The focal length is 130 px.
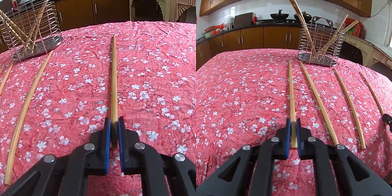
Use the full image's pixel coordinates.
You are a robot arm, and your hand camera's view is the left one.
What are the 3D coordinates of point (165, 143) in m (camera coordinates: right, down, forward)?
(0.064, 0.045, 0.107)

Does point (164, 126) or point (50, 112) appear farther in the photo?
point (50, 112)

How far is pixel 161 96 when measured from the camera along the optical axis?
14.6cm

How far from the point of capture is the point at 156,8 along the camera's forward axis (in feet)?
3.737

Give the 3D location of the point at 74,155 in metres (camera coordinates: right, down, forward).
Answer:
(-0.014, 0.034, 0.070)

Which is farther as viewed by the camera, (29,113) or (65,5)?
(65,5)

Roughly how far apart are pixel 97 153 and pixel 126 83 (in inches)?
4.54

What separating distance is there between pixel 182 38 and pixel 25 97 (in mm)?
386

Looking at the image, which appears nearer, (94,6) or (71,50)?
(71,50)

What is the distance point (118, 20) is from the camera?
126.1 centimetres

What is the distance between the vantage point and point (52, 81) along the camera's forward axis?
196 millimetres

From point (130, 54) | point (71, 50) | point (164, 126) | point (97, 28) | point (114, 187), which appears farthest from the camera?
point (97, 28)

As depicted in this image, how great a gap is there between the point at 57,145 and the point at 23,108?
0.255 feet

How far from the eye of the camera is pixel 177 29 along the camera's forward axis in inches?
12.41

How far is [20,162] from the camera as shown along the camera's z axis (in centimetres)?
11.1

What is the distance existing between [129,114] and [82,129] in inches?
2.08

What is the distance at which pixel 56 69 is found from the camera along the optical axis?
0.218m

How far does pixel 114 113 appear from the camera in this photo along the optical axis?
0.449 ft

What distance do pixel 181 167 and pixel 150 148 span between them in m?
0.023

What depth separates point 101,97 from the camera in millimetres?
159

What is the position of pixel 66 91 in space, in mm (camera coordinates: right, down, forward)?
(-44, -8, 175)

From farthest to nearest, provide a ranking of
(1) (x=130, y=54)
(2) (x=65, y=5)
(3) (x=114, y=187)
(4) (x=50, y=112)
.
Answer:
(2) (x=65, y=5) > (1) (x=130, y=54) > (4) (x=50, y=112) > (3) (x=114, y=187)

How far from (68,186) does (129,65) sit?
0.187 metres
